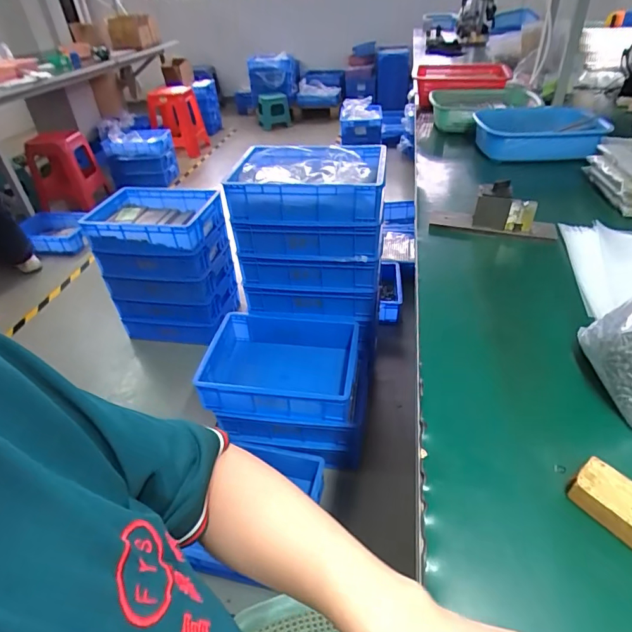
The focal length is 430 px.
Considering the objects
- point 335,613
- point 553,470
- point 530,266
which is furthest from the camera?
point 530,266

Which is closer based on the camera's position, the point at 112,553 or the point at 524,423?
the point at 112,553

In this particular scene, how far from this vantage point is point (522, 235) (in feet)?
2.40

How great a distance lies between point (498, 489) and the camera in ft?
1.29

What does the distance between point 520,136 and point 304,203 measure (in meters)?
0.52

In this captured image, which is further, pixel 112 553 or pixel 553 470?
pixel 553 470

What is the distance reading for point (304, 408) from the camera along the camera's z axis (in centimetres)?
109.8

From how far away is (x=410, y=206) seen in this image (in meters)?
2.27

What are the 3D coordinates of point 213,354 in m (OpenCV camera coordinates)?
(-0.282, 0.107, 1.179)

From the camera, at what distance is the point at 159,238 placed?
139.2 cm

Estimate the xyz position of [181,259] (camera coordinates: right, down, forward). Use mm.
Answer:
(-451, -188, 1434)

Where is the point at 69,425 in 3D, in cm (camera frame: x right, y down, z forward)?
(-12.6, 5.6, 21.9)

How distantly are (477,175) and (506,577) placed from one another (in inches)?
33.00

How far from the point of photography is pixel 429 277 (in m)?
0.67

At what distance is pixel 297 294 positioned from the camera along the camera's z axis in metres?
1.25

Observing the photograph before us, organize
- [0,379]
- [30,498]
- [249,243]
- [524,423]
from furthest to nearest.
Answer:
[249,243] → [524,423] → [0,379] → [30,498]

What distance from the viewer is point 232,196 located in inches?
43.15

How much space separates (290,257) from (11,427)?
100.5 cm

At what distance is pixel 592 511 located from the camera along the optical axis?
1.176ft

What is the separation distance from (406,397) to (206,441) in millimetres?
1135

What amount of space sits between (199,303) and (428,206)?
984 millimetres

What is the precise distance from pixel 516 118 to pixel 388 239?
3.124ft

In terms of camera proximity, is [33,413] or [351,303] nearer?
[33,413]
